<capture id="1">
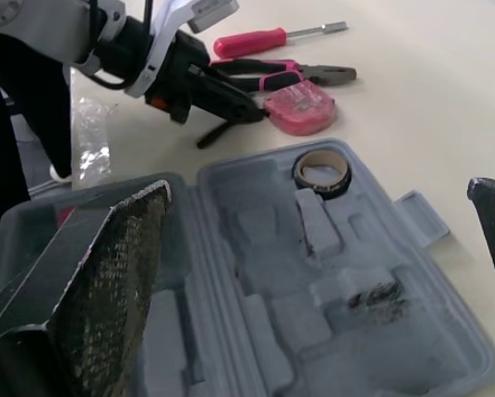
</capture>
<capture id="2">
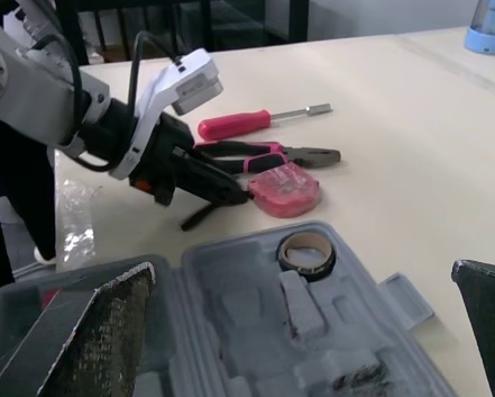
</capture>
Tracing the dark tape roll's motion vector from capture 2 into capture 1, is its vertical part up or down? Up.
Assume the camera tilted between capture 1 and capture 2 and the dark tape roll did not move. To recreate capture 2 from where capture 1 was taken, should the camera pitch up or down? Up.
